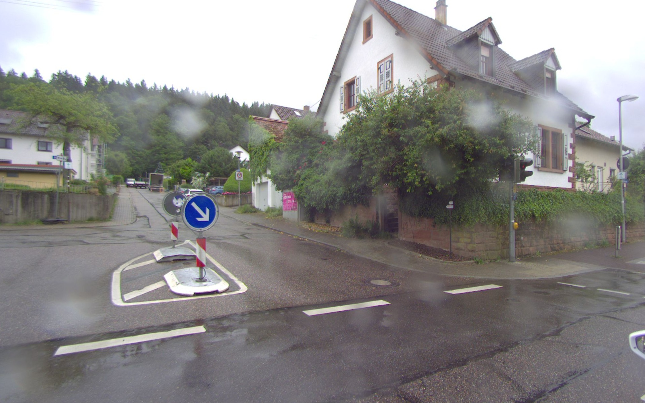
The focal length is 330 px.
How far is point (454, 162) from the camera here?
29.6 ft

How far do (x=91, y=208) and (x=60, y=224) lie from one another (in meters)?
3.11

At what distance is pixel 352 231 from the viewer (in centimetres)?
1278

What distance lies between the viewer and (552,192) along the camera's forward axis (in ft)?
41.3

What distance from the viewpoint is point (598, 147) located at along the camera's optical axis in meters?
26.4

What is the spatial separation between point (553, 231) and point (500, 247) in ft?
11.5

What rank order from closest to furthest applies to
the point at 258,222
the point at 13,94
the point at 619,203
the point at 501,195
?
1. the point at 258,222
2. the point at 501,195
3. the point at 619,203
4. the point at 13,94

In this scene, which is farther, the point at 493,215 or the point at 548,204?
the point at 548,204

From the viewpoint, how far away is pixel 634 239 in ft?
48.4

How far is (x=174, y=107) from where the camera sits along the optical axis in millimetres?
5618

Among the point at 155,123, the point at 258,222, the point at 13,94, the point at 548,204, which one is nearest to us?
the point at 155,123

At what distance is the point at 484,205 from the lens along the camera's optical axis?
976 centimetres

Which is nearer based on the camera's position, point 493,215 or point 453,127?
point 453,127

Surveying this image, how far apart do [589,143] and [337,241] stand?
81.7ft

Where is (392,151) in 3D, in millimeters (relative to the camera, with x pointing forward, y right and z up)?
(9724, 1995, 1479)

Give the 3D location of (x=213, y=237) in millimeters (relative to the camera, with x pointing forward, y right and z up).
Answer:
(6053, -2035, -599)

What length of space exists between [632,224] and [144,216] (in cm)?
2118

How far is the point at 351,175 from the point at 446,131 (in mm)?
3371

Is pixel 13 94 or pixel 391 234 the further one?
pixel 13 94

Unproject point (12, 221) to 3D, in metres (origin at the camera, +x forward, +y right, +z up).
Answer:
(13.31, -12.58, -0.67)

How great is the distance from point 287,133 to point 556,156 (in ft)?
45.5

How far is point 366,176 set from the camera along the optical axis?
10.3 metres

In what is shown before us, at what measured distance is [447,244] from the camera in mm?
10187
